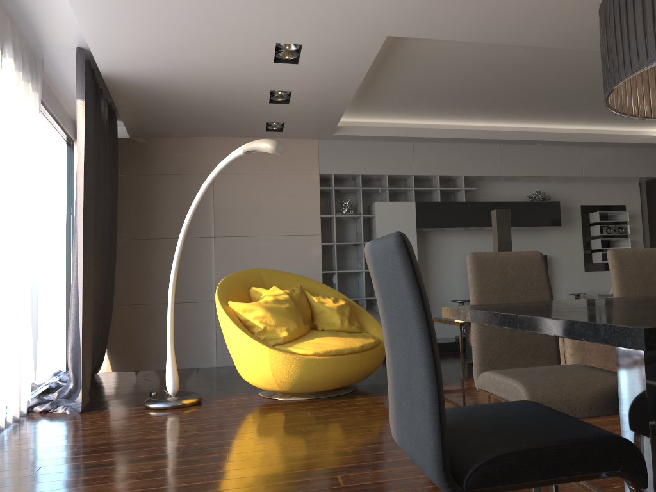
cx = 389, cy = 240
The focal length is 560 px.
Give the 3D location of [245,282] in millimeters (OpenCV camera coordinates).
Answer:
(-1207, 353, 4689)

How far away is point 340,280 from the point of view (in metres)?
6.77

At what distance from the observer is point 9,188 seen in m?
3.60

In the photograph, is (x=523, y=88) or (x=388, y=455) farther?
(x=523, y=88)

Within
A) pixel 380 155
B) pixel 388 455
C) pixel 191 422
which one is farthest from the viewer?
pixel 380 155

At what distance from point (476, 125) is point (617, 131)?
78.2 inches

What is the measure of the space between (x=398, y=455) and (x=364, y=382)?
6.75 feet

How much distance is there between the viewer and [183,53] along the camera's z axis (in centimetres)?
396

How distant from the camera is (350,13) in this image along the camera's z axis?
3.47 m

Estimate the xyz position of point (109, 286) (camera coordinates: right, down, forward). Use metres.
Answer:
(-2.82, 0.46, 5.67)

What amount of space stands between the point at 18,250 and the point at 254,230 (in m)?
2.64

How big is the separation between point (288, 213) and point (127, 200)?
1708 millimetres

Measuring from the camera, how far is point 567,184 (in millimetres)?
7654

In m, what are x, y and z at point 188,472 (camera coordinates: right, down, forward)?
(-0.94, 1.08, 2.62)

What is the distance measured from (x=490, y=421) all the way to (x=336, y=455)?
1.58 meters

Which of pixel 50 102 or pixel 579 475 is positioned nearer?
pixel 579 475

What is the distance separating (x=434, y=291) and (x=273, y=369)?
3474 mm

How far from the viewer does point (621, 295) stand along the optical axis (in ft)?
8.38

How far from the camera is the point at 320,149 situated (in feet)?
21.2

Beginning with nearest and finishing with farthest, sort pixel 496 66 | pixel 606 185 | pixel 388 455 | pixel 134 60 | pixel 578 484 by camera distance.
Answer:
pixel 578 484
pixel 388 455
pixel 134 60
pixel 496 66
pixel 606 185

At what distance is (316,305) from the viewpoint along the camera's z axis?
15.8ft

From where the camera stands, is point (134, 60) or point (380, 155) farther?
point (380, 155)

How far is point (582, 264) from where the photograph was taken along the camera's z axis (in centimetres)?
762
